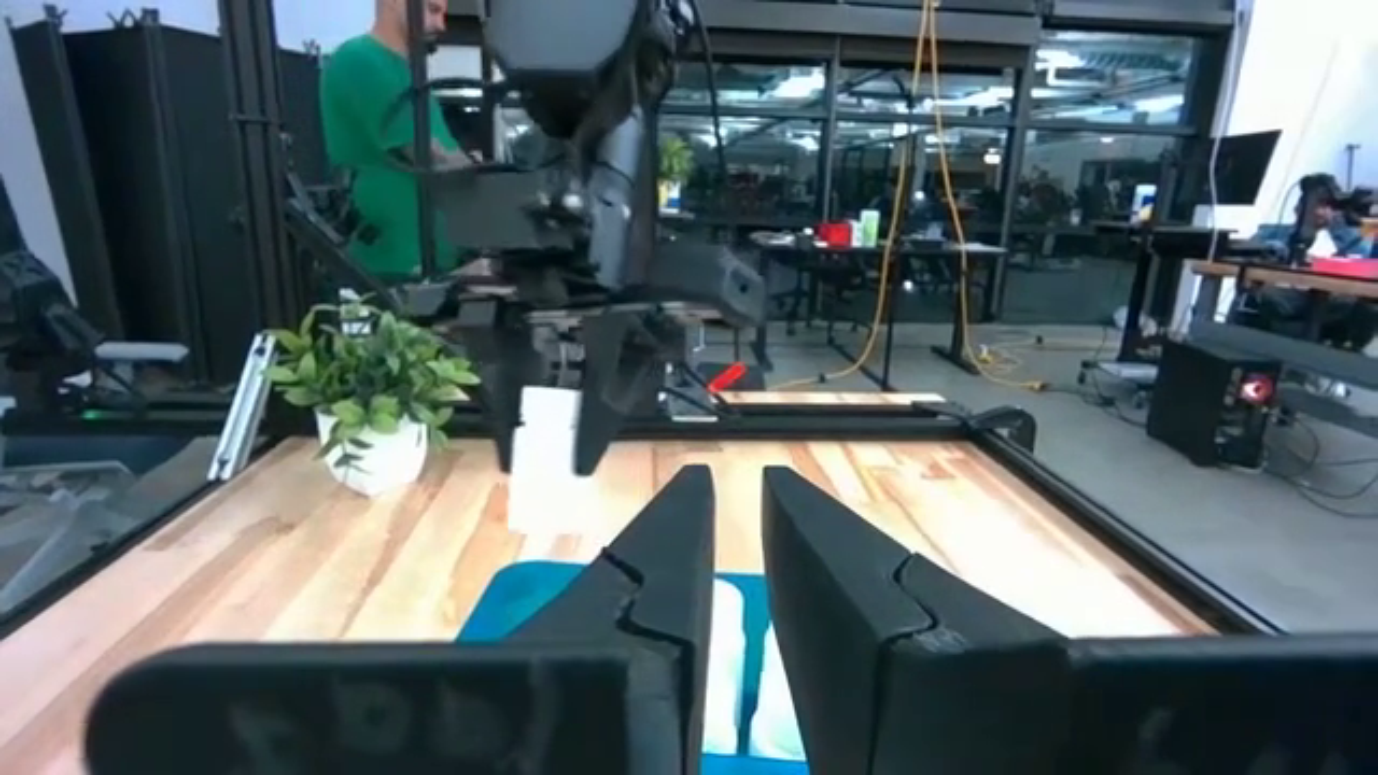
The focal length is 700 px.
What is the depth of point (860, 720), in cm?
6.8
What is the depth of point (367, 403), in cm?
56.3
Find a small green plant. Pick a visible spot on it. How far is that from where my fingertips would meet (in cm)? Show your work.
Where the fingertips would meet: pixel (751, 504), depth ≈ 10.9 cm
Small green plant: pixel (375, 377), depth ≈ 56.9 cm
Forward = object depth − fingertip depth = 56.9 − 10.9 = 46.0 cm
Right of the fingertips ≈ -26.1 cm
Down from the fingertips ≈ -2.4 cm
Distance = √(forward² + right² + down²) = √(46.0² + (-26.1)² + (-2.4)²) = 52.9 cm
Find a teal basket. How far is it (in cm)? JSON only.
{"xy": [524, 588], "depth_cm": 35.2}
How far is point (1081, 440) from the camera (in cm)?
296.1
